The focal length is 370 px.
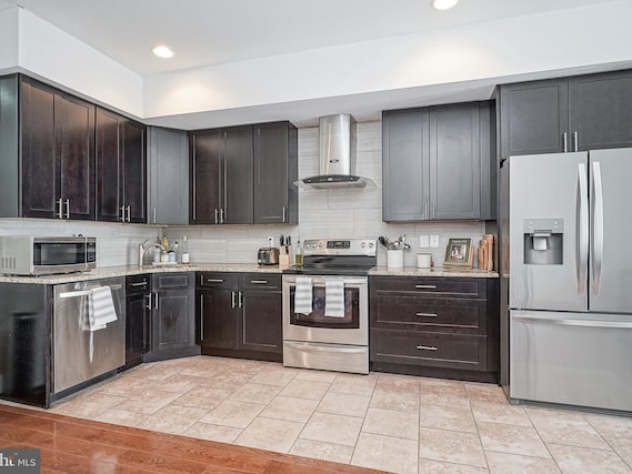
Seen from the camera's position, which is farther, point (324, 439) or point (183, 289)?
point (183, 289)

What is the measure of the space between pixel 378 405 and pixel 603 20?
3.12m

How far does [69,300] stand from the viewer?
2733 millimetres

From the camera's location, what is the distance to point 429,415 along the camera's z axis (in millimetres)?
2484

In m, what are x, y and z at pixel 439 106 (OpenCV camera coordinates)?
(1.12, -1.19, 3.37)

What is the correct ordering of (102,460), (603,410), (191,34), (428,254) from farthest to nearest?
(428,254)
(191,34)
(603,410)
(102,460)

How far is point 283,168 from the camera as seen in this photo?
3833 mm

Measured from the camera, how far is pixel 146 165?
394 cm

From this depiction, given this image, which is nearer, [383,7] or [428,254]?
[383,7]

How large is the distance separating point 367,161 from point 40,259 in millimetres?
2961

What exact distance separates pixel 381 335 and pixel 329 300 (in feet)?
1.80

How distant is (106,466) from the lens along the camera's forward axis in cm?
196

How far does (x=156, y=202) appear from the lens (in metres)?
3.98

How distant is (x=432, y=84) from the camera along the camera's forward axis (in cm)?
292

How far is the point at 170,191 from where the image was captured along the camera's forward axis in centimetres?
406

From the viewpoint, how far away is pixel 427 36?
291 cm

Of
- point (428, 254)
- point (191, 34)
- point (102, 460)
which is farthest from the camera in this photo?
point (428, 254)

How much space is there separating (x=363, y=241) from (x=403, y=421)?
5.84ft

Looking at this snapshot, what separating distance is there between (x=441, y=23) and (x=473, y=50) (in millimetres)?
316

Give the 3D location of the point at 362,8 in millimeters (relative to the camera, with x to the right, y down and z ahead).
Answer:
(328, -1608, 2615)

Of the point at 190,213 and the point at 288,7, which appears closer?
the point at 288,7

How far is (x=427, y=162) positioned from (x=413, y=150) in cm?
17

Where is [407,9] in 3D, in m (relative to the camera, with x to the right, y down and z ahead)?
(0.64, -1.61, 2.62)
